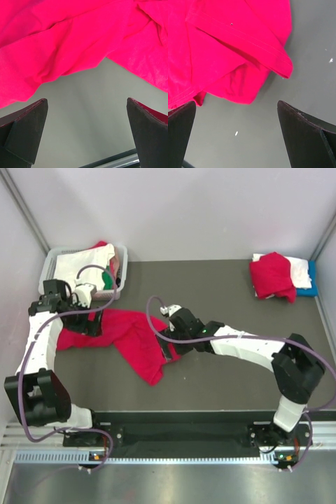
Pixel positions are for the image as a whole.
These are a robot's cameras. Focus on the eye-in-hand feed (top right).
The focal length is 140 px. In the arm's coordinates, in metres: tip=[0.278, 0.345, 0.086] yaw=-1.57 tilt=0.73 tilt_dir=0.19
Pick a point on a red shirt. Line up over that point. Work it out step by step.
Red shirt: pixel (225, 53)
Spot straight below the gripper: (241, 94)
Offset right in the picture ≈ -0.022 m
Offset up in the picture ≈ 0.056 m
Picture right, in the arm's axes = (cos(yaw), sin(yaw)) = (cos(-1.57), sin(-1.57)) = (0.001, -1.000)
Picture up, in the arm's axes = (-sin(yaw), cos(yaw)) = (1.000, 0.001)
Move = offset right * picture right + offset up * picture up = -0.022 * (0.001, -1.000) + 0.056 * (1.000, 0.001) = (0.056, 0.022) m
Goal = tip + move = (0.278, 0.345) + (0.056, 0.022) = (0.334, 0.367) m
Length of the move = sqrt(0.056^2 + 0.022^2) = 0.060 m
Already lined up (within 0.02 m)? 0.060 >= 0.02, so no
